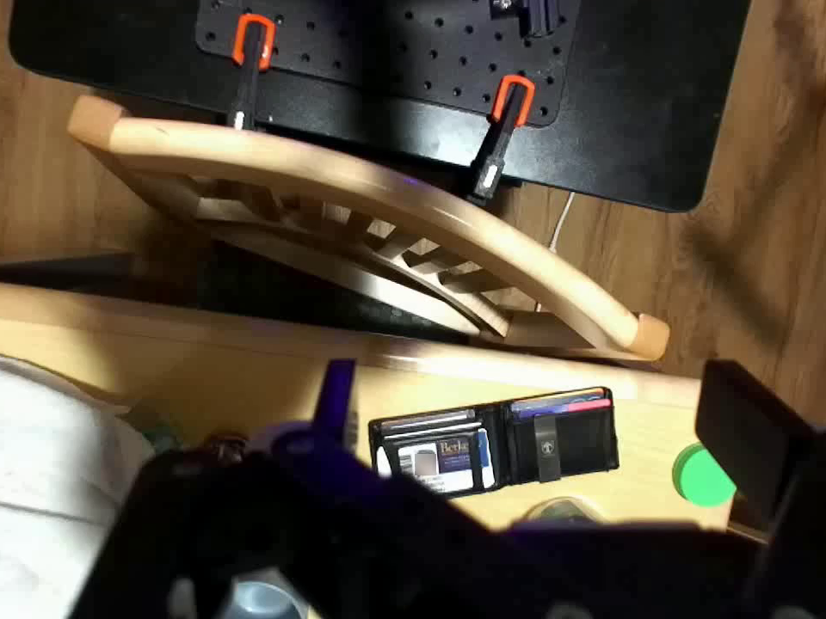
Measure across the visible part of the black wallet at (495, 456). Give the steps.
True size ≈ 8.1 cm
Edge pixels: (488, 404), (500, 487)
Size in the image = sqrt((500 - 488)^2 + (487 - 404)^2) = 84 px
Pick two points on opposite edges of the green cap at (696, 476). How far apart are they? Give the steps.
True size ≈ 6.4 cm
Edge pixels: (679, 454), (719, 505)
Size in the image = sqrt((719 - 679)^2 + (505 - 454)^2) = 65 px
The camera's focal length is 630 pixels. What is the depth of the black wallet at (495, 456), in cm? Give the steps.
Distance = focal length * true size / size in the image = 630 * 8.1 / 84 = 60.8 cm
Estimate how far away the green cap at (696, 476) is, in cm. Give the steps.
Distance = focal length * true size / size in the image = 630 * 6.4 / 65 = 62.0 cm
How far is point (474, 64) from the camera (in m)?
0.544
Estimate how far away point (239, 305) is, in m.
1.212
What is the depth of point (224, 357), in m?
0.551
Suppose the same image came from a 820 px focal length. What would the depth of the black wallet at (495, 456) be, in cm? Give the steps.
Distance = focal length * true size / size in the image = 820 * 8.1 / 84 = 79.1 cm
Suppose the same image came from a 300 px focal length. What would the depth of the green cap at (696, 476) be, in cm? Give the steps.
Distance = focal length * true size / size in the image = 300 * 6.4 / 65 = 29.5 cm
